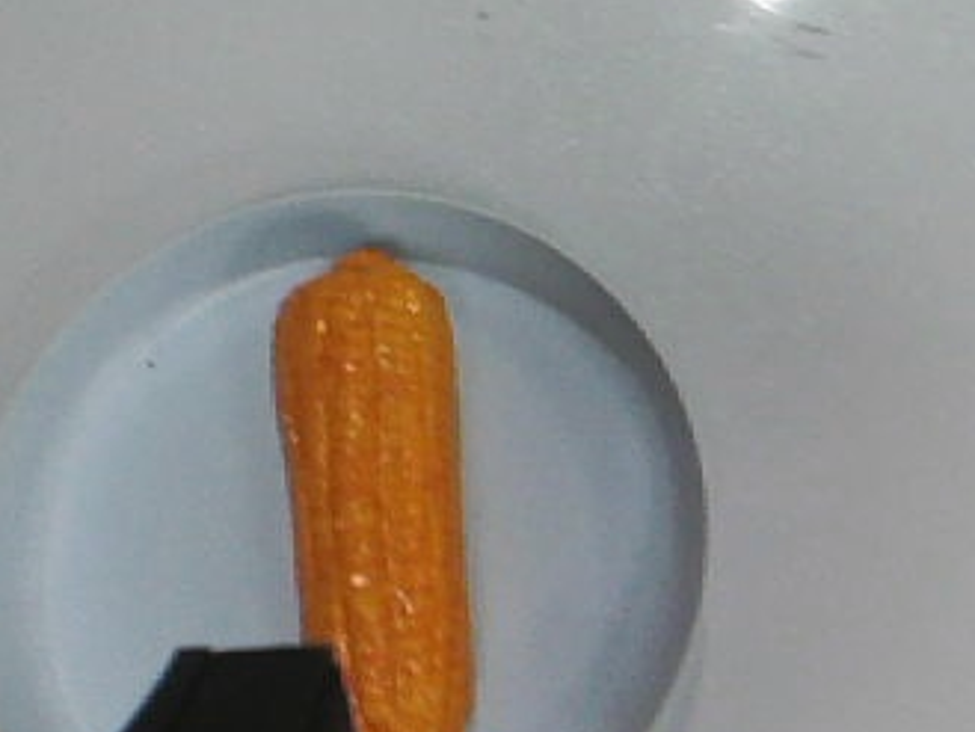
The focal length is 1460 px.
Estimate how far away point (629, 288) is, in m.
0.393
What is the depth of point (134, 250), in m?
0.398
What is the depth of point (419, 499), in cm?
34.4
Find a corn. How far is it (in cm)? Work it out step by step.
Position in the image: (374, 517)
Opposite edges: (294, 541), (463, 531)
Span in pixels = √((463 - 294)² + (541 - 531)²) = 169 px
Physical span ≈ 3.9 cm
Depth = focal length · physical span / span in pixels = 1460 · 3.9 / 169 = 33.7 cm
